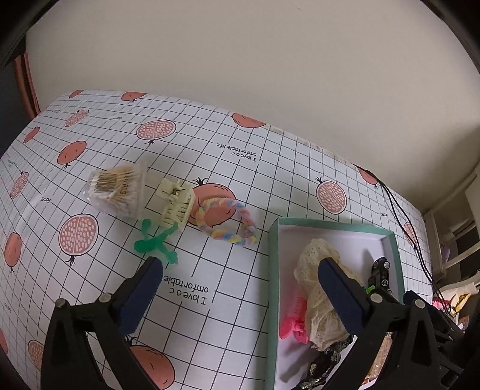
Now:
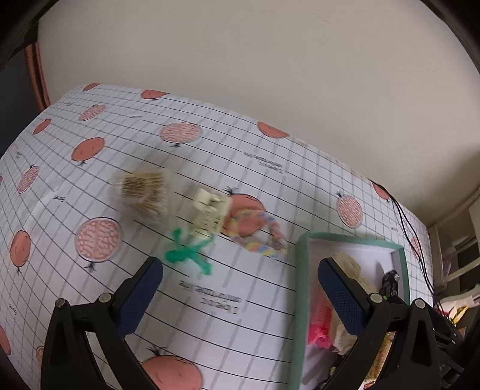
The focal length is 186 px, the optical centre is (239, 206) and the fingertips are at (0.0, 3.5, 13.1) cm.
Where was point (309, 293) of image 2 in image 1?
[280, 283]
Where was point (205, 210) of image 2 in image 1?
[167, 198]
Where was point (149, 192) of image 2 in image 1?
[119, 186]
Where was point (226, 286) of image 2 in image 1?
[194, 275]
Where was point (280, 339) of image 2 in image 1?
[253, 332]
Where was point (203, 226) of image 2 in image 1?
[168, 216]
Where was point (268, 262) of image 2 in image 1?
[237, 250]
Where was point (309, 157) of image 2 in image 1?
[286, 144]
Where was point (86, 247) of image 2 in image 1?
[68, 243]
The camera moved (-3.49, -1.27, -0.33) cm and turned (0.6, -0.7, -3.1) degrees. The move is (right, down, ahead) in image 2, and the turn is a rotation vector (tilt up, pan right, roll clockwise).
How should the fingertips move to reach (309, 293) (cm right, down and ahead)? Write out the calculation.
In image 1: (280, 283)
Lens distortion: too large to triangulate
Estimated depth ≈ 16.4 cm
Right of the camera ≈ 7.1 cm
Down from the camera ≈ 8.9 cm
From the fingertips = (right, down, depth) - fingertips = (7.1, 8.9, 16.4) - (0.0, 3.5, 13.1) = (7.1, 5.4, 3.3) cm
Would the fingertips close on that exact spot? no
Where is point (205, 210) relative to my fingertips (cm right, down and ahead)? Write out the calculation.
In image 1: (167, 198)
Lens distortion: too large to triangulate
Estimated depth ≈ 17.7 cm
Right of the camera = (x - centre x) × depth / focal length = (205 - 239) × 17.7 / 186 = -3.2 cm
Down from the camera = (y - centre y) × depth / focal length = (210 - 206) × 17.7 / 186 = 0.4 cm
From the fingertips = (right, down, depth) - fingertips = (-3.2, 0.4, 17.7) - (0.0, 3.5, 13.1) = (-3.2, -3.1, 4.6) cm
Would the fingertips close on that exact spot? no
